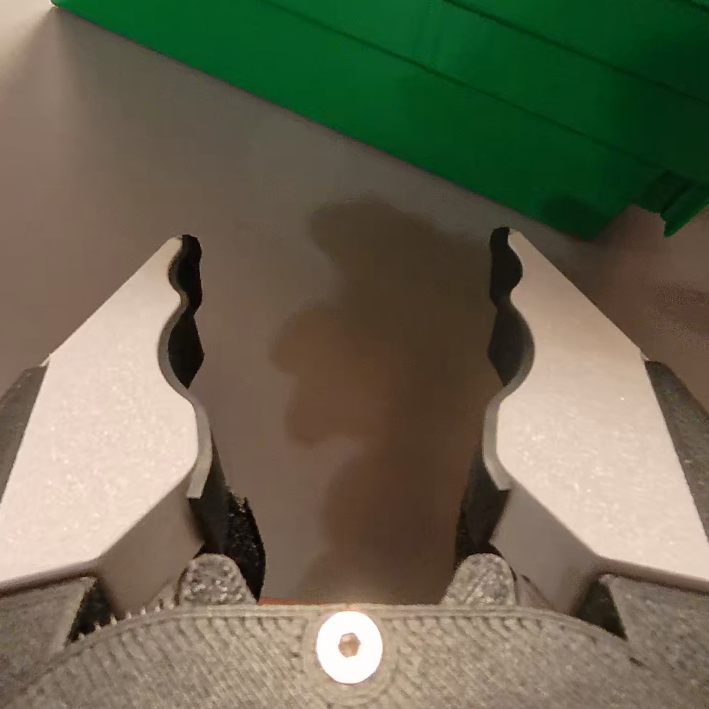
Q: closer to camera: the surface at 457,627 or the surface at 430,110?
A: The surface at 457,627.
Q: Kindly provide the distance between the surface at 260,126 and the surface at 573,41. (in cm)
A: ~13 cm.
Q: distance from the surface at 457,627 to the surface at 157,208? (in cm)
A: ~18 cm.
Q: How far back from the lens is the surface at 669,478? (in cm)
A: ~7 cm.
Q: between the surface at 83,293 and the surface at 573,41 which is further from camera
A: The surface at 83,293.
